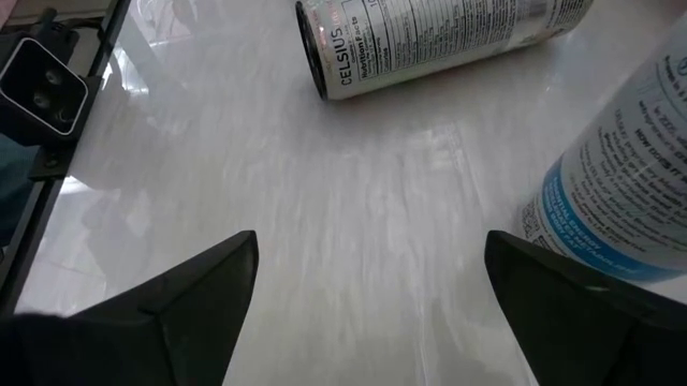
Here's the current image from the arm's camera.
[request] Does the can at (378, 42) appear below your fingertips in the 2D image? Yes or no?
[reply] no
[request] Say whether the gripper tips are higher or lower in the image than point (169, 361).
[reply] higher
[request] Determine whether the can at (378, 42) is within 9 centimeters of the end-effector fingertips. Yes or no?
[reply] no
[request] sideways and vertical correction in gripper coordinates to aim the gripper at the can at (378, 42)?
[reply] 0.8 centimeters to the right, 6.5 centimeters up
